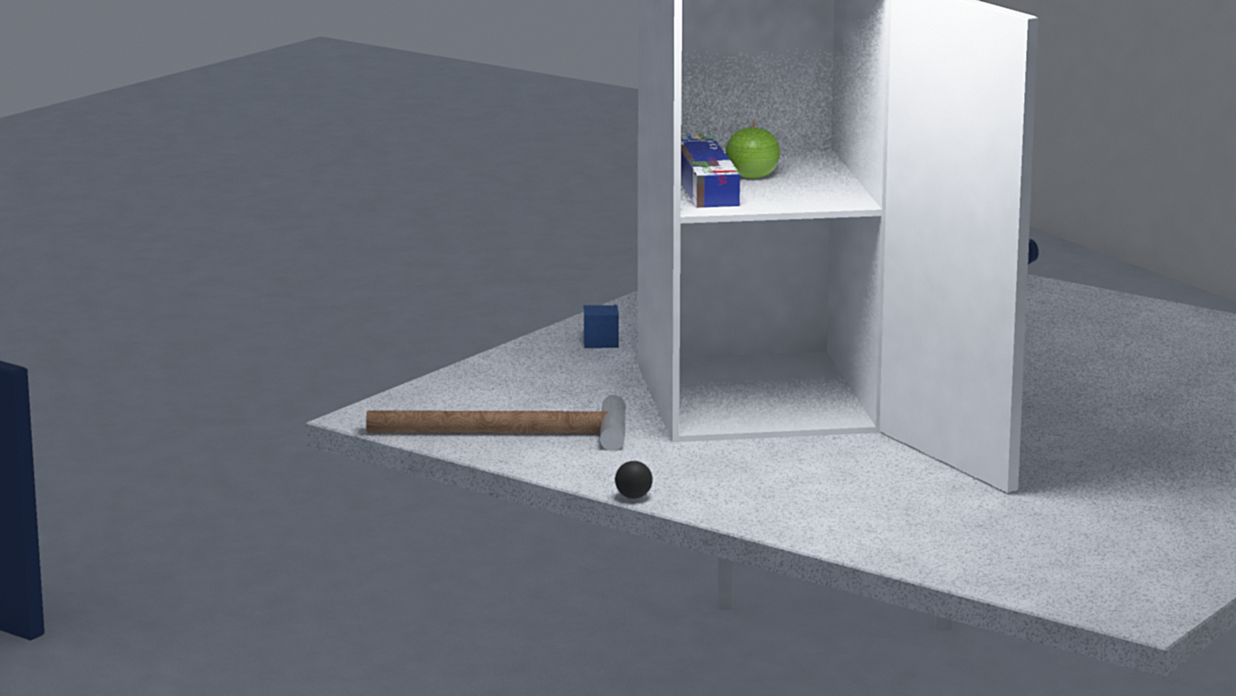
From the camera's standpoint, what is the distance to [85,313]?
6.822m

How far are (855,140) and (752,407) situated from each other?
320mm

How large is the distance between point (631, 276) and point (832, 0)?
12.065 ft

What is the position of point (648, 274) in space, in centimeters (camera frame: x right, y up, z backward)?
(3.5, 8.4, -341.6)

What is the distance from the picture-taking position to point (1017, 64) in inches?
118.05

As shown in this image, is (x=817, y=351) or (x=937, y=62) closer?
(x=937, y=62)

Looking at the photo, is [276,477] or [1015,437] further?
[276,477]

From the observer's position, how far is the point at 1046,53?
733.9 cm

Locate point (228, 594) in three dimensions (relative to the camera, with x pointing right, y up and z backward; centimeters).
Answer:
(-68.2, -43.2, -524.8)

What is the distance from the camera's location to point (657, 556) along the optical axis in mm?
5419

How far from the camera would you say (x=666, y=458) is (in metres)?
3.235

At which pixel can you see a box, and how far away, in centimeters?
(708,171), 324.0 centimeters

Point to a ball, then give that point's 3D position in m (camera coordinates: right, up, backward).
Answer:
[633, 480], at (0.016, -0.136, -3.097)

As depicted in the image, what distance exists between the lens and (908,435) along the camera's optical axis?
3264mm

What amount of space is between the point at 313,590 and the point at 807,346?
191.5cm

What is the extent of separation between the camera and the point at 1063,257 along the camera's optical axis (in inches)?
285.25

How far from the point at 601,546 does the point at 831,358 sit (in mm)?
1974

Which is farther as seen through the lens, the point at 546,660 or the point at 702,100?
the point at 546,660

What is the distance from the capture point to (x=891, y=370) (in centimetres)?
327.3
